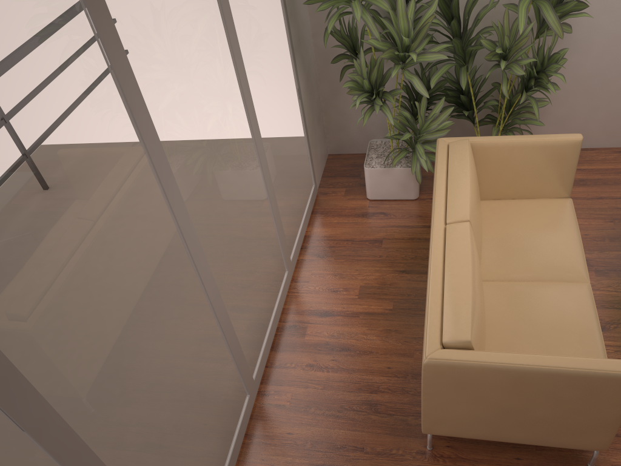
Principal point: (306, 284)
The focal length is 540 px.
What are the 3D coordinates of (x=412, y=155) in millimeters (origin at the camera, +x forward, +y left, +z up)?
(4001, -789, 967)

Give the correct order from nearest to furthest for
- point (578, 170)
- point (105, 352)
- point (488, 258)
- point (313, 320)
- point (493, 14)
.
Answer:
point (105, 352)
point (488, 258)
point (313, 320)
point (493, 14)
point (578, 170)

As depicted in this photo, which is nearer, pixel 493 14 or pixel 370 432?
pixel 370 432

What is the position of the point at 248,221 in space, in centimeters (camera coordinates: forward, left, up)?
(301, 32, 36)

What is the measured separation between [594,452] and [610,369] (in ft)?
2.21

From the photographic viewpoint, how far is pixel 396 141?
413cm

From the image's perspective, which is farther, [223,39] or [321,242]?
[321,242]

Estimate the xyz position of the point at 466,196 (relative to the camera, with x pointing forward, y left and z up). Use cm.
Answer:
(294, -88, 49)

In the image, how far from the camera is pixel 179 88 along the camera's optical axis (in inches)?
85.9

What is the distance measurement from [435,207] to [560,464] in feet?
4.82

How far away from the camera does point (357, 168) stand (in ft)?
15.6

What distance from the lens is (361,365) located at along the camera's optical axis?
3.28 meters

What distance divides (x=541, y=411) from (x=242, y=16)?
96.0 inches

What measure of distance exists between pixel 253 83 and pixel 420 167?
1877 mm

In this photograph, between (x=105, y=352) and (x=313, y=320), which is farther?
(x=313, y=320)

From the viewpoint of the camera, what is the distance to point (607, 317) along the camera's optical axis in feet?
10.7

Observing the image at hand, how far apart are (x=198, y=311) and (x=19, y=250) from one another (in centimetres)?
108

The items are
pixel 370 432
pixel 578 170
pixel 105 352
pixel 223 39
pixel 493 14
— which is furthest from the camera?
pixel 578 170

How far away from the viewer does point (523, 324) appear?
2796 mm

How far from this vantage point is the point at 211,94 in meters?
2.48

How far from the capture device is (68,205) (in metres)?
1.57

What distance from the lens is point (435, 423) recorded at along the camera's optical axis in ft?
8.59

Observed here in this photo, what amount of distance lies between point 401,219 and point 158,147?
2.51 meters
